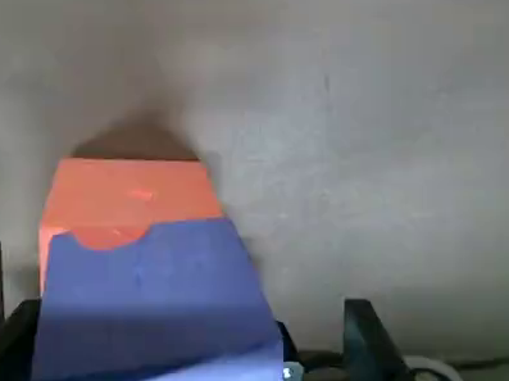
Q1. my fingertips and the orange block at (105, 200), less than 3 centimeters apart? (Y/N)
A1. N

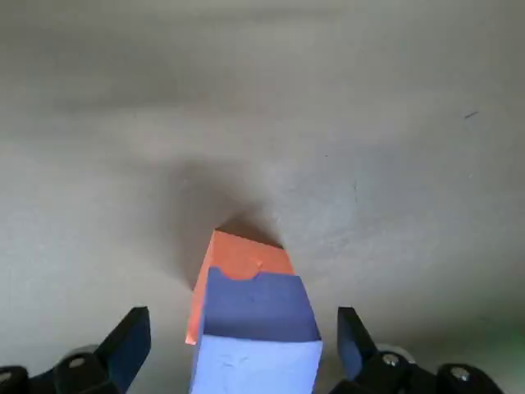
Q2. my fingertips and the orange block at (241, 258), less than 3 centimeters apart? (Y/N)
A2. N

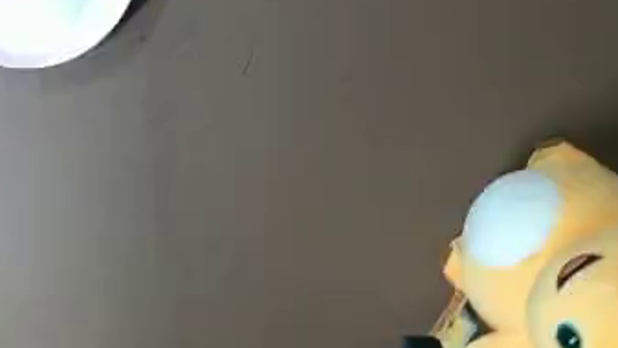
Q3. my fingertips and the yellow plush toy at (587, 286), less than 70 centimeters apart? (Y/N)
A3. Y

